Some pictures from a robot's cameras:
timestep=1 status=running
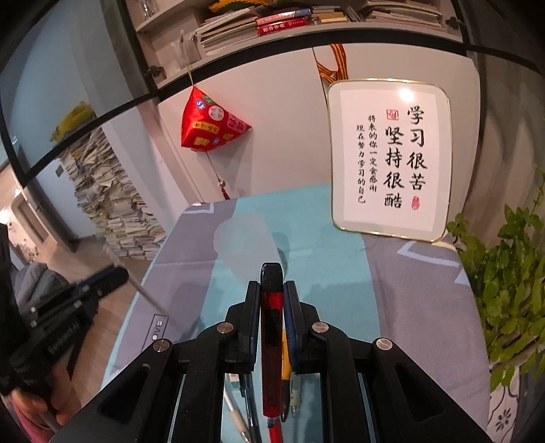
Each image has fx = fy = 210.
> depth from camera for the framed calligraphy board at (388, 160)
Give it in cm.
25.7
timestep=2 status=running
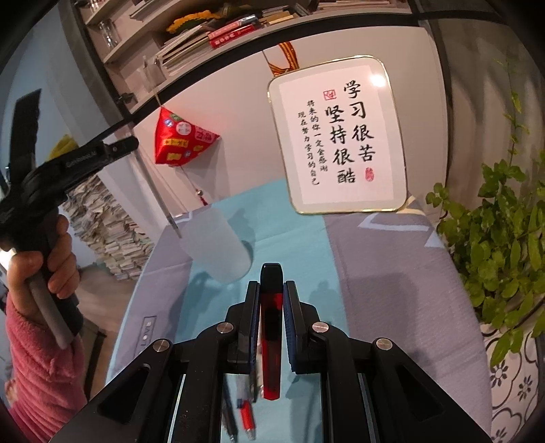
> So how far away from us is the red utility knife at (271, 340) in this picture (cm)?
11.1
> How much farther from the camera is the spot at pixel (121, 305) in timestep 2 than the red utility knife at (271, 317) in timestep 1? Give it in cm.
113.4
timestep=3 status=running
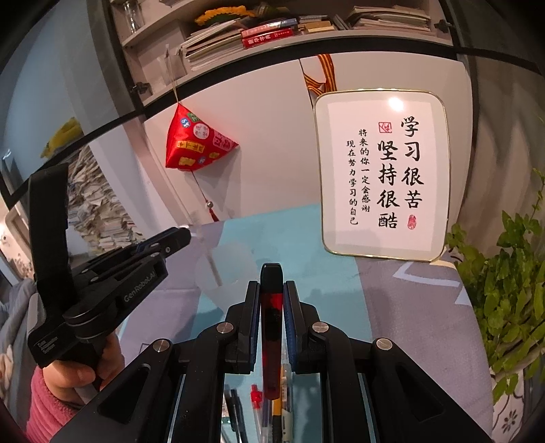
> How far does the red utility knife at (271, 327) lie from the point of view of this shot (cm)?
11.0
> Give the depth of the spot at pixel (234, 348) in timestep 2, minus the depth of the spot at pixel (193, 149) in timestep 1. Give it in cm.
-43.4
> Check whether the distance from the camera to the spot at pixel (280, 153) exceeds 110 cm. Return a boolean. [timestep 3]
False
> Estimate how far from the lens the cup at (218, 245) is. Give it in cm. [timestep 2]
26.8
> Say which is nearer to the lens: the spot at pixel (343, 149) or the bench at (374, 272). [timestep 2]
bench at (374, 272)
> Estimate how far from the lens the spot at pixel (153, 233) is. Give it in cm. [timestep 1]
108.5
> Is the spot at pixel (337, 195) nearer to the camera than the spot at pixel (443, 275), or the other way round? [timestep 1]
spot at pixel (443, 275)
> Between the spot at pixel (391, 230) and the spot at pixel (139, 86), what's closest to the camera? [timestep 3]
spot at pixel (391, 230)
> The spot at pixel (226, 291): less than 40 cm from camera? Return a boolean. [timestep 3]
True
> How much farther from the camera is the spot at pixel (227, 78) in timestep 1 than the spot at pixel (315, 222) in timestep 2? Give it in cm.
12.9
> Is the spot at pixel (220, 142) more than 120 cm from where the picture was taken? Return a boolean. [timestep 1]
False
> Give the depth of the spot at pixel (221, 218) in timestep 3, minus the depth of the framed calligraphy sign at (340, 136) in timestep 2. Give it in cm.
48.5
